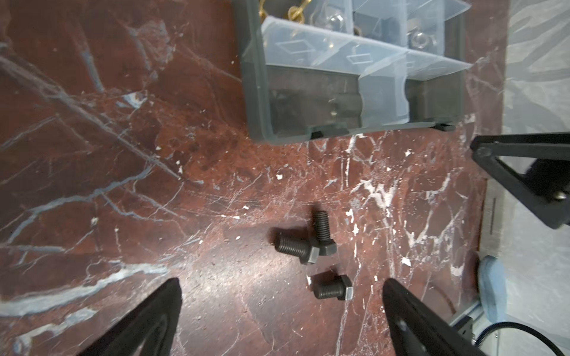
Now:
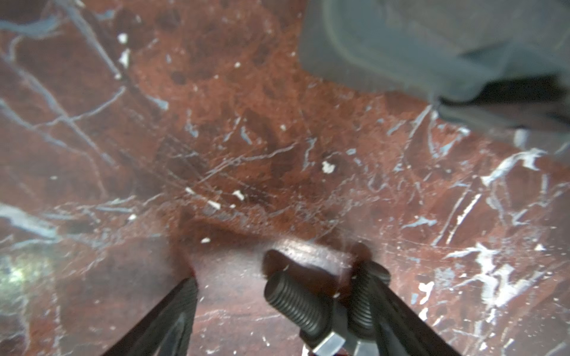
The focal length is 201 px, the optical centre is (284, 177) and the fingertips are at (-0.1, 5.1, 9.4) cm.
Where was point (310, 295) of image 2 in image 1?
[297, 239]
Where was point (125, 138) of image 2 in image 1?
[188, 204]
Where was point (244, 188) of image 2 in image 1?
[247, 203]
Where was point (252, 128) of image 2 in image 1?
[241, 175]
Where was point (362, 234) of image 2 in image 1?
[307, 200]
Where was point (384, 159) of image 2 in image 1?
[301, 162]
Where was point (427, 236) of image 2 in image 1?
[337, 187]
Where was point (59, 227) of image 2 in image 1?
[167, 264]
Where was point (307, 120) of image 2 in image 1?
[262, 160]
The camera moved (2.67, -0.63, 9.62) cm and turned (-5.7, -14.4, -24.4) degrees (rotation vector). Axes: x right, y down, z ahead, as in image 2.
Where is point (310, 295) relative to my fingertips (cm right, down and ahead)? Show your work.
Match in image 1: (297, 239)
Lens distortion: small
With the camera's turn undone = (297, 239) rotated by (5.7, 14.4, 24.4) degrees = (324, 230)
Disparity in y = 230 - 295 = -65 px
Pixels from centre = 230 - 177 = 53 px
Depth = (focal length · move down - pixels from centre · move ahead) / disparity = (201 · (-0.63) - 53 · 9.62) / (-65) = (-126.63 - 509.86) / (-65) = -636.49 / (-65) = 9.8 cm
Right of the camera ≈ 1.3 cm
Down from the camera ≈ 5.4 cm
From the fingertips = (right, down, depth) - fingertips = (1.3, 5.4, 9.8) - (-0.1, 5.1, 9.4) = (1.4, 0.3, 0.4) cm
Between the fingers? yes
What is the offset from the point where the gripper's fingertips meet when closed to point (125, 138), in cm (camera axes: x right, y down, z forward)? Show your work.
Match in image 1: (188, 204)
Lens distortion: small
With the camera's turn undone = (188, 204) rotated by (5.7, 14.4, 24.4) degrees = (245, 155)
Disparity in x = 245 - 125 = 120 px
Pixels from centre = 245 - 284 = -39 px
Depth = (focal length · move right - pixels from centre · move ahead) / disparity = (201 · 2.67 - (-39) · 9.62) / 120 = (536.67 - (-375.18)) / 120 = 911.85 / 120 = 7.6 cm
Right of the camera = (x - centre x) · depth / focal length = (125 - 284) · 7.6 / 201 = -6.0 cm
Down from the camera = (y - centre y) · depth / focal length = (138 - 177) · 7.6 / 201 = -1.5 cm
From the fingertips = (right, down, depth) - fingertips = (-6.0, -1.5, 7.6) - (-0.1, 5.1, 9.4) = (-5.9, -6.6, -1.8) cm
Between the fingers? no
